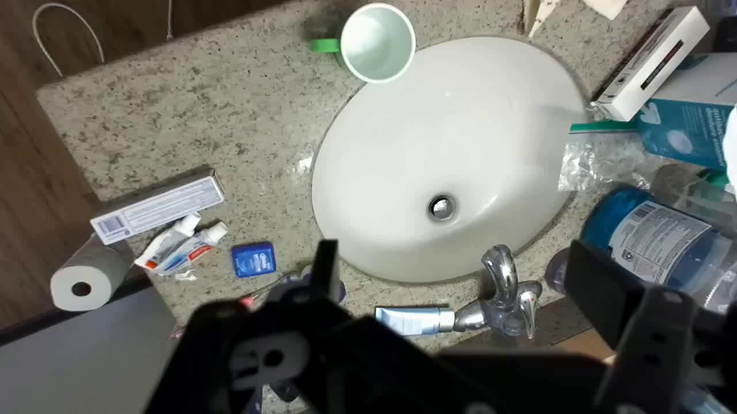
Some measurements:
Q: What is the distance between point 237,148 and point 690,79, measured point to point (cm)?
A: I get 57.6 centimeters.
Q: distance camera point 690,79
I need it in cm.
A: Roughly 53.7 centimeters.
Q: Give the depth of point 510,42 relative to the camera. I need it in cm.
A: Roughly 55.8 centimeters.
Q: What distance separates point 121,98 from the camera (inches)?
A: Estimated at 18.4 inches.
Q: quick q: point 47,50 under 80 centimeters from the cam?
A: no
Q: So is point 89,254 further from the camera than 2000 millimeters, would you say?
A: no
